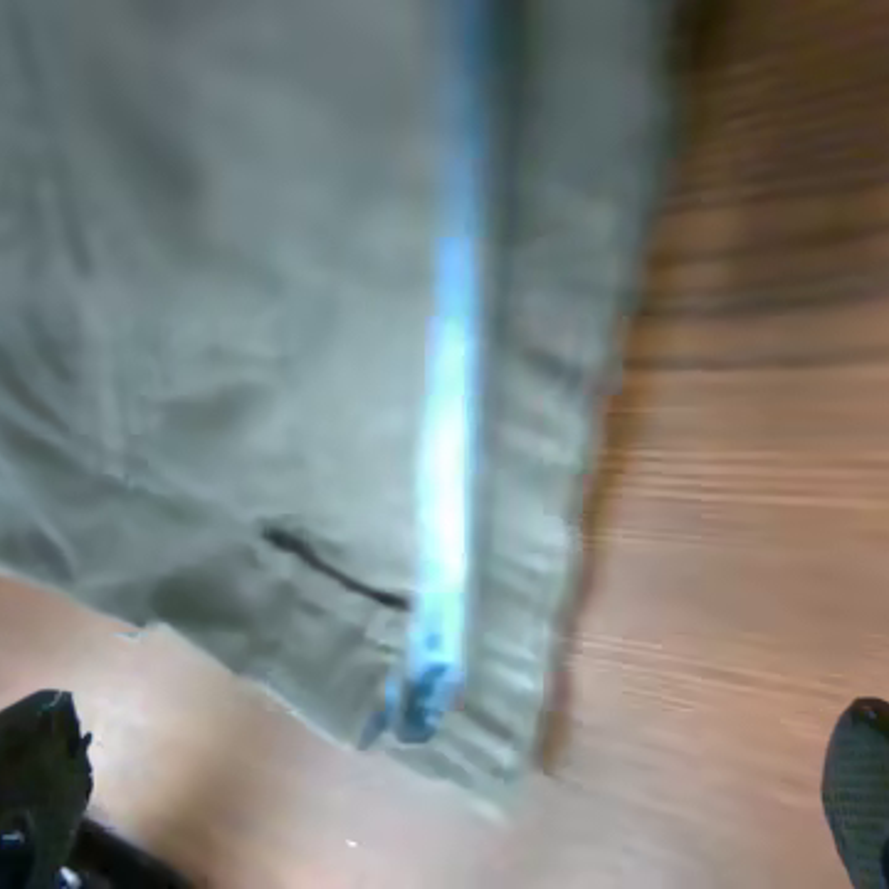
Compute the distance from the fingertips to the cloth at (114, 183).
192 mm
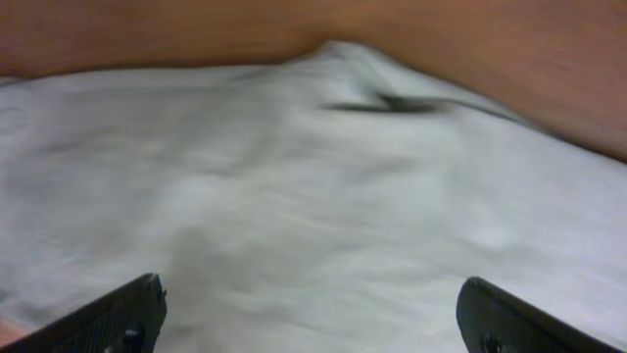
Compute the distance from the fingertips to the cloth at (314, 216).
154 mm
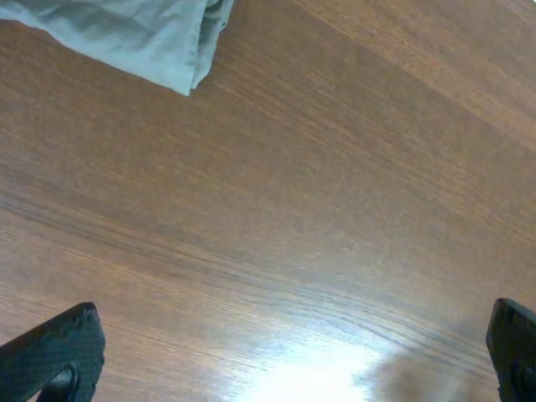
Compute the distance from the fingertips to the cloth at (134, 10).
291 mm
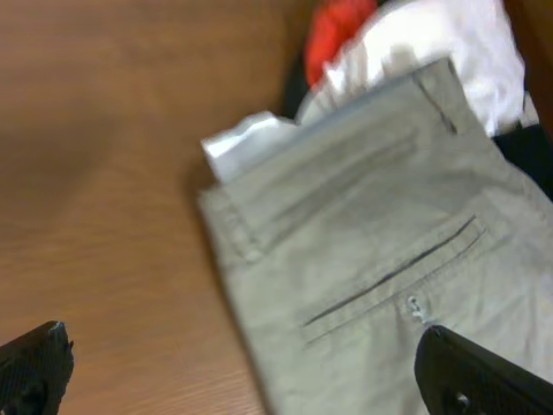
Compute the distance from the fingertips to the cloth at (386, 234).
187 mm
